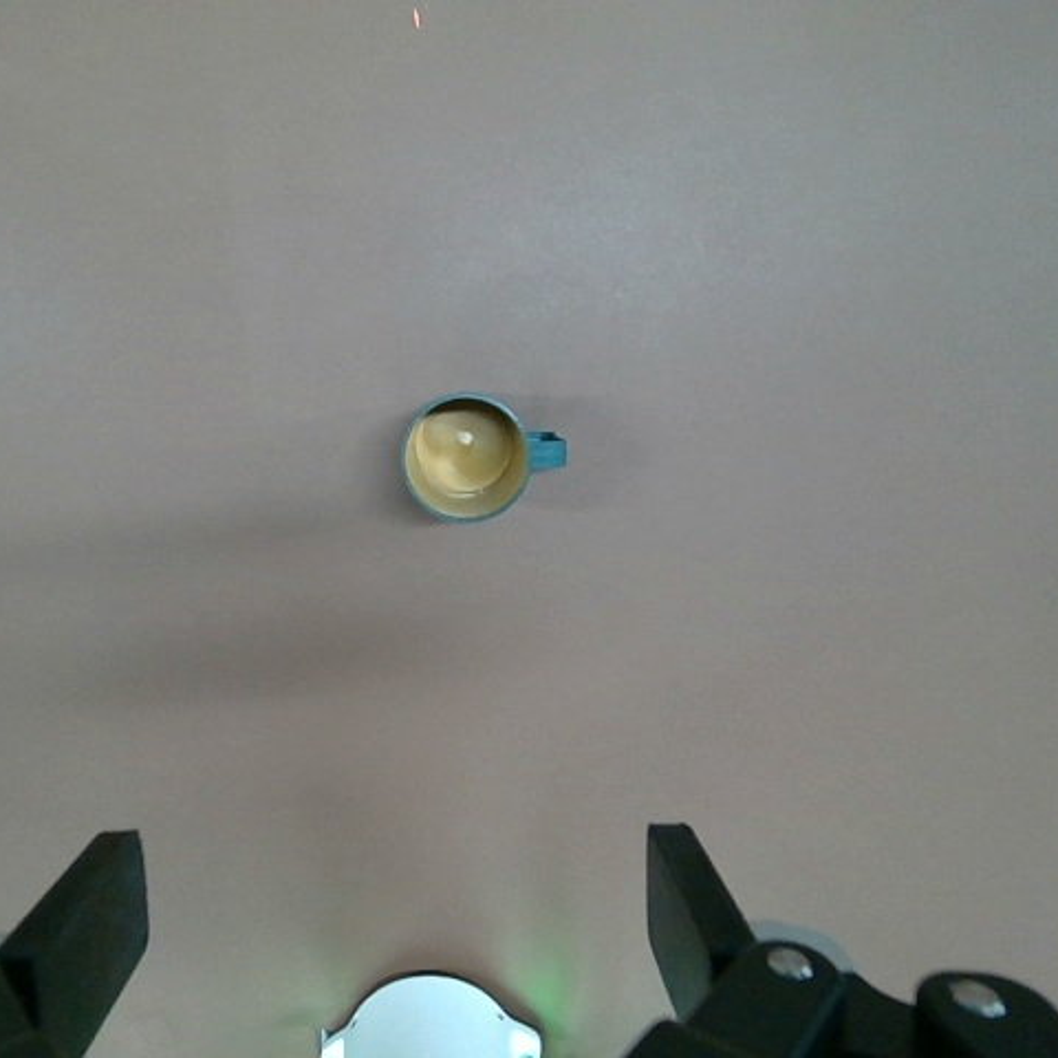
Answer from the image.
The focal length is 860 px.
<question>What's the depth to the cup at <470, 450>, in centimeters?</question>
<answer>about 62.6 centimeters</answer>
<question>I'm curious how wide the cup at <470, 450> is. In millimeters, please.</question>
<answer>about 94 millimeters</answer>
